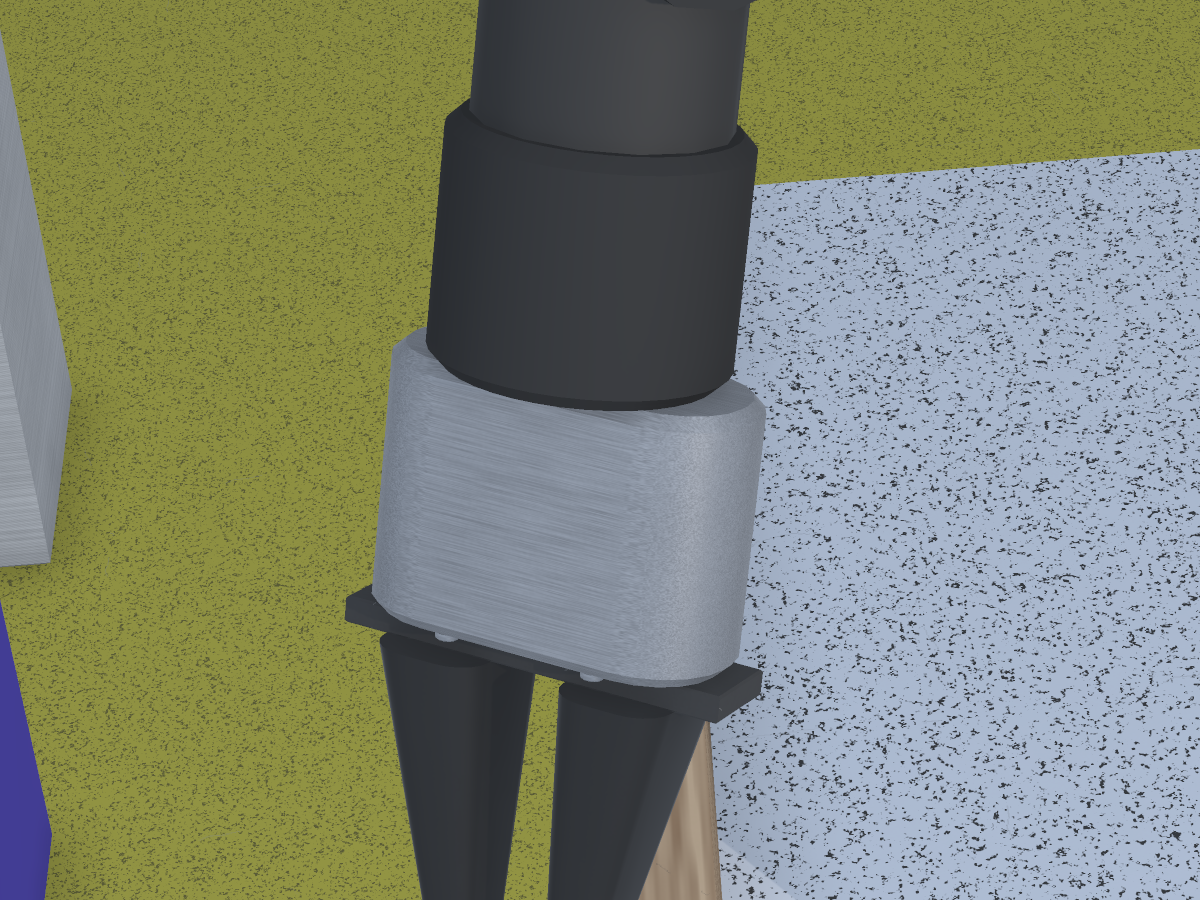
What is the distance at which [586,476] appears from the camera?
0.826 metres

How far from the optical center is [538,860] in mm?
2276

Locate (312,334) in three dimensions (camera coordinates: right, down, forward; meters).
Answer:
(-0.186, -0.075, 2.682)

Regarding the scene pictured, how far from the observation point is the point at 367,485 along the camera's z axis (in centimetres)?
255.2

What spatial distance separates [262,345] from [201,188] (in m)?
0.194

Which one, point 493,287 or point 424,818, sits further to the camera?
point 424,818

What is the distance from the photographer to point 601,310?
0.808m

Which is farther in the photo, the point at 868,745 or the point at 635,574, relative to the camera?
the point at 868,745

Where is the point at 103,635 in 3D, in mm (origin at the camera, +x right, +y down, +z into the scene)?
(-295, 110, 2458)

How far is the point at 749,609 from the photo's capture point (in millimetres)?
1224

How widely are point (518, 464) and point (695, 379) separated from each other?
0.041 m

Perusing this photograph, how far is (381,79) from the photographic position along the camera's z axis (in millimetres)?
2916

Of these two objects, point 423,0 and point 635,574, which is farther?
point 423,0

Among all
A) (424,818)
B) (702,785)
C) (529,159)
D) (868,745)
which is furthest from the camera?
(868,745)

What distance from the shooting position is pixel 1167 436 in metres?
1.273

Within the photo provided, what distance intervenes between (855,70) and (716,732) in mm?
1735

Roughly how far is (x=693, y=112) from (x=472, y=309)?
0.193 feet

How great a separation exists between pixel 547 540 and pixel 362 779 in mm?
1520

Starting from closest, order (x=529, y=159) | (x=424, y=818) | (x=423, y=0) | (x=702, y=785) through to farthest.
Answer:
(x=529, y=159)
(x=424, y=818)
(x=702, y=785)
(x=423, y=0)

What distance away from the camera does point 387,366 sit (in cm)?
264.7

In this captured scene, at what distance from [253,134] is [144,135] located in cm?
7.8

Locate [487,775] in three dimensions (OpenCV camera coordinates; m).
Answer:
(-0.024, 0.068, 0.870)

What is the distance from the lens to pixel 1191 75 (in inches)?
111.71
